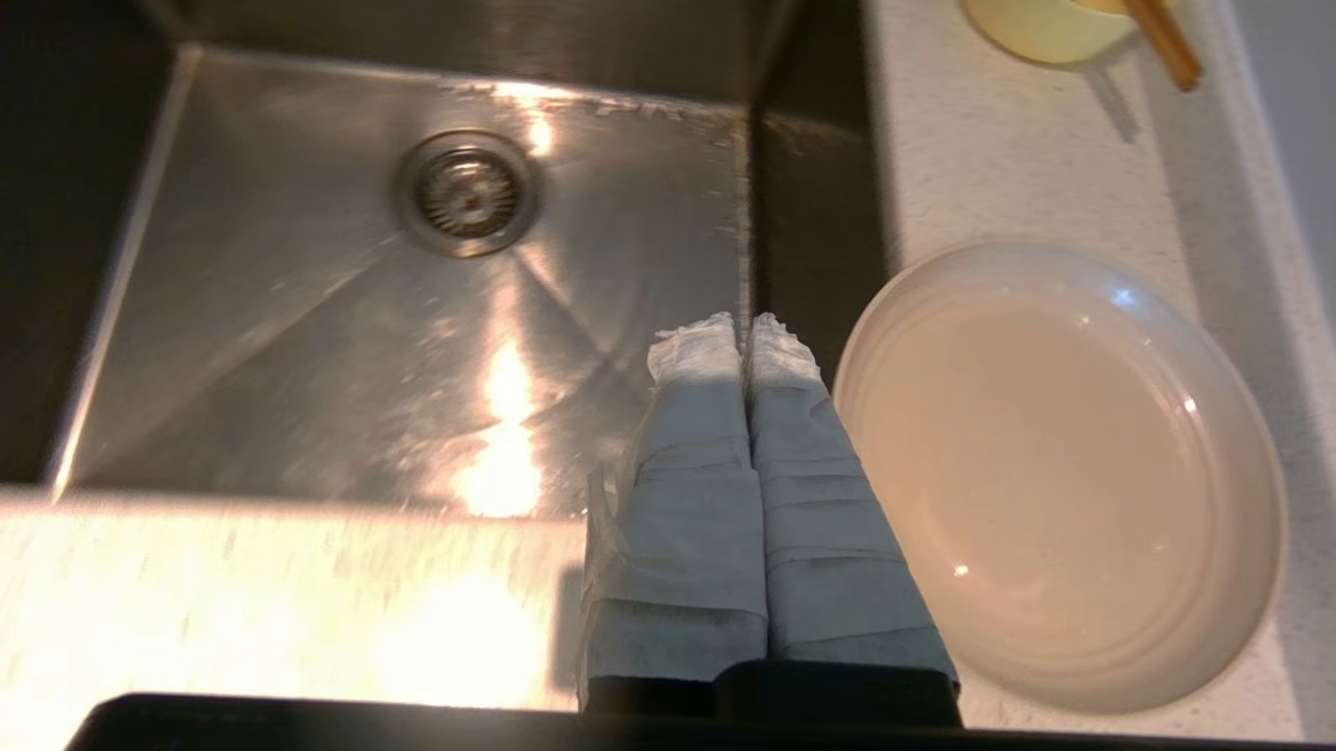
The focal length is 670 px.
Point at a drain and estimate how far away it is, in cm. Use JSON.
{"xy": [466, 184], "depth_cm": 54.9}
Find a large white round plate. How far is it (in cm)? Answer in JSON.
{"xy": [1046, 405], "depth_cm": 30.8}
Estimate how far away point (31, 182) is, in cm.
40.9
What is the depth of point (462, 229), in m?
0.536
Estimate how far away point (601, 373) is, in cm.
51.5
